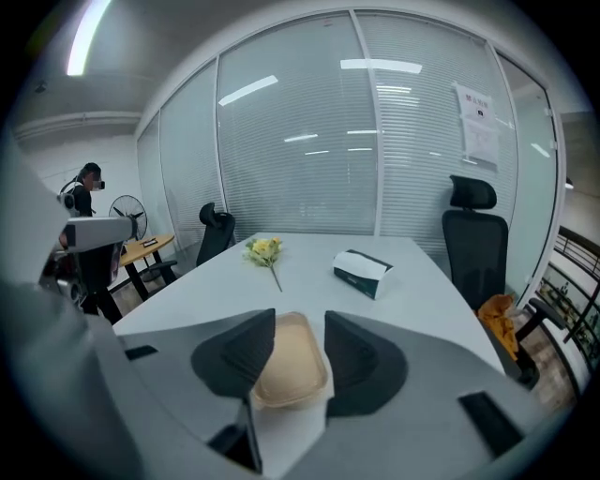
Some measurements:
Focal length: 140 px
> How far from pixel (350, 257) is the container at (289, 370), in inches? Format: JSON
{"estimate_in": 12.5}
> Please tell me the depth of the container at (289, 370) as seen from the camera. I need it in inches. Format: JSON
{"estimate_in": 7.7}
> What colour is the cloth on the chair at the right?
The cloth on the chair is orange.
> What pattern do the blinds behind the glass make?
They make a pattern of thin horizontal stripes.
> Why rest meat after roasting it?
Resting helps the meat keep more of its juices when it is sliced.
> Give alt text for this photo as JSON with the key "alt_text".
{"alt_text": "Fisheye view of a gripper over a white table with a tan tray, a sprig of flowers and a tissue pack, in an office with glass partitions."}
